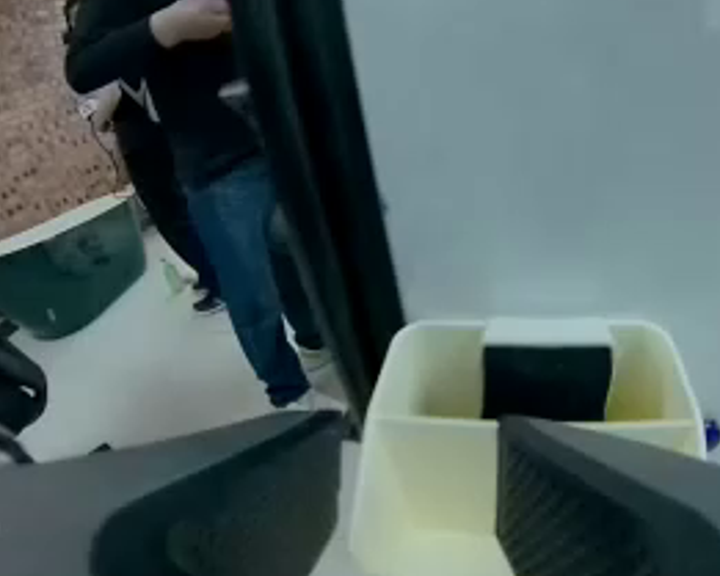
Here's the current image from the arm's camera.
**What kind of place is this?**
An indoor room with a pale floor

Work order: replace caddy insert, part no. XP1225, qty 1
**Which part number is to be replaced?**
XP1225

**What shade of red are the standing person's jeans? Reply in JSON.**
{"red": false, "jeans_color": "blue"}

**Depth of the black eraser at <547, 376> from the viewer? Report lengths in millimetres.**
Maybe 165 mm.

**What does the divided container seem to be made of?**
It seems to be made of plastic.

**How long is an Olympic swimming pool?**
50 metres

